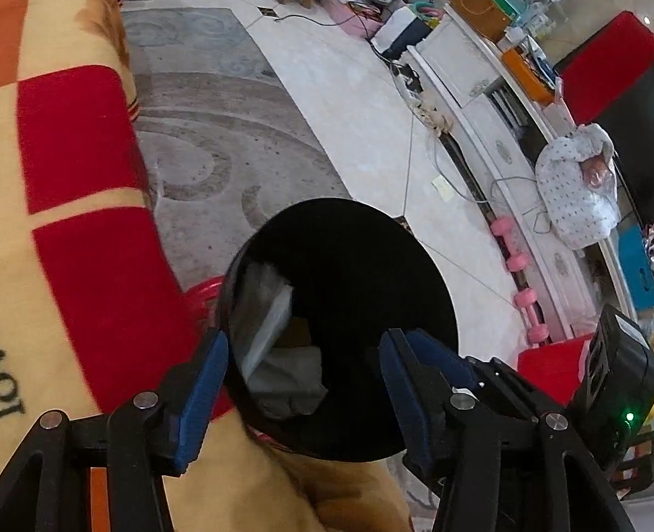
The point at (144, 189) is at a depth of 18.8 cm.
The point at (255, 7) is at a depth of 115.5 cm.
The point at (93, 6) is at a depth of 19.4 cm.
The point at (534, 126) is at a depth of 116.3 cm.
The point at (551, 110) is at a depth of 102.8 cm.
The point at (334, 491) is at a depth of 22.2 cm.
